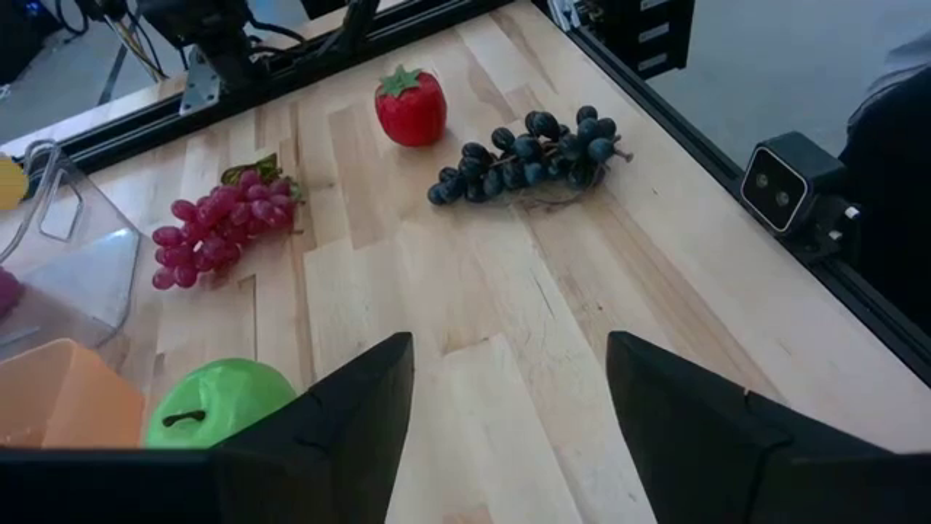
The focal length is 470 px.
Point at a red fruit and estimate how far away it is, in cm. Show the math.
Pixel: (409, 93)
Endpoints: (410, 72), (410, 146)
Span in the image = 146 - 72 = 74 px
Actual span ≈ 6.4 cm
Distance from the camera = focal length * actual span / span in the image = 470 * 6.4 / 74 = 40.6 cm
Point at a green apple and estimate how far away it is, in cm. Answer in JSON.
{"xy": [230, 392], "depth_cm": 25.2}
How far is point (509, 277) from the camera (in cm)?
33.6
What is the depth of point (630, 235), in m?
0.33
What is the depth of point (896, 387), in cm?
23.7
